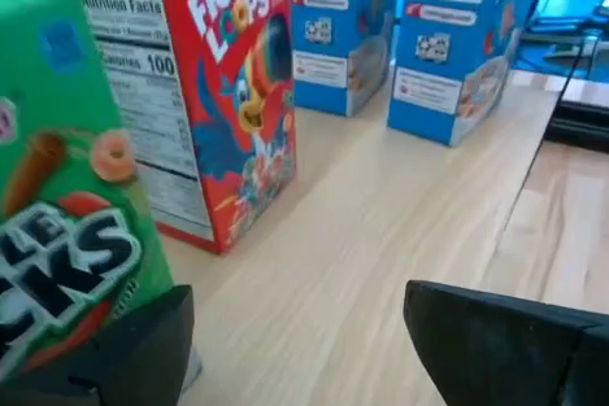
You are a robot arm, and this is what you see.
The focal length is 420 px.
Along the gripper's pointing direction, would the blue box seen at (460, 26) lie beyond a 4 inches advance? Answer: yes
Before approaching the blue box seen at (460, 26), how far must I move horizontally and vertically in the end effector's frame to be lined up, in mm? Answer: 85 to the right / 79 up
